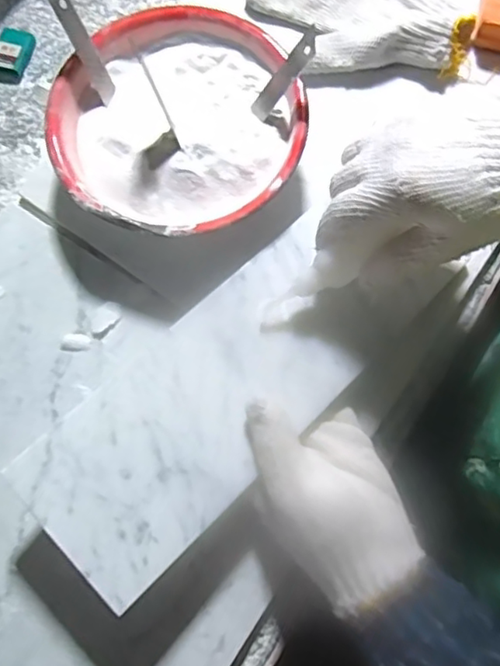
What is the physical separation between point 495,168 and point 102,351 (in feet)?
0.891

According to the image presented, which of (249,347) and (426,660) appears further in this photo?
(249,347)

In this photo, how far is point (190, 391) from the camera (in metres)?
0.367

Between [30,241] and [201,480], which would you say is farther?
[30,241]

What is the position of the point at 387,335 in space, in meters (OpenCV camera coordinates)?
(0.092, 0.001, 0.393)

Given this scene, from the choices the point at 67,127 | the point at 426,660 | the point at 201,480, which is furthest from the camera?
the point at 67,127

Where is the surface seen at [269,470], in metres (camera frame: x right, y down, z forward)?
(0.012, 0.074, 0.336)

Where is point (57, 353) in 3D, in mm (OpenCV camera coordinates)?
(-126, 12, 421)

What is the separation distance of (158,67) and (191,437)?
0.255 meters

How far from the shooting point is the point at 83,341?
1.380 ft

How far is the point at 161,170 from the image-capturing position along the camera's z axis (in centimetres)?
39.4

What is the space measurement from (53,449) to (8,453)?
0.071 meters

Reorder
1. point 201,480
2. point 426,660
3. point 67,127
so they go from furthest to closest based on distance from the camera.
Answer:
point 67,127, point 201,480, point 426,660

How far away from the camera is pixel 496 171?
0.292 metres

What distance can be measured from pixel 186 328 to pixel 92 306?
85mm

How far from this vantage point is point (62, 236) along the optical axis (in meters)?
0.439

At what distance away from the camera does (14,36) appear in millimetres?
475

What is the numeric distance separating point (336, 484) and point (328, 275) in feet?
0.393

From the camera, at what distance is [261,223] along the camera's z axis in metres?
0.427

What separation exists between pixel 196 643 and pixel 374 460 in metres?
0.153

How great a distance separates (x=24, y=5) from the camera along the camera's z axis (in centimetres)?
49.6

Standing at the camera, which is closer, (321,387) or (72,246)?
(321,387)

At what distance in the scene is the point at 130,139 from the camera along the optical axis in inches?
15.90
